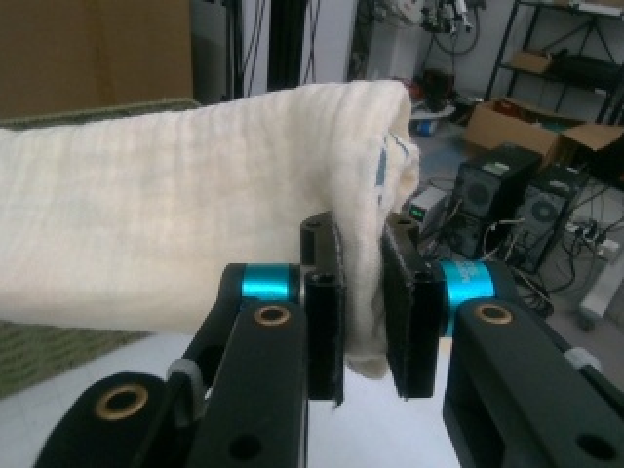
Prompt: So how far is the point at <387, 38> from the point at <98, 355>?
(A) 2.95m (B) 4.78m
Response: A

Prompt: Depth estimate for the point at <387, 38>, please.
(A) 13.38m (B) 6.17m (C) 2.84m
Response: C

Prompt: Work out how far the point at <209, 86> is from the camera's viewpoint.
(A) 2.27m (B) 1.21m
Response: A

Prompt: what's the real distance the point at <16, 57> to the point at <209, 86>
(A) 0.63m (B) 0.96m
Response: B

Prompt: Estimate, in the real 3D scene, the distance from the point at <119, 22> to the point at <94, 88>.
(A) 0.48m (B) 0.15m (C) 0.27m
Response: C

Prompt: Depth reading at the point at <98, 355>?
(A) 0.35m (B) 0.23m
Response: A

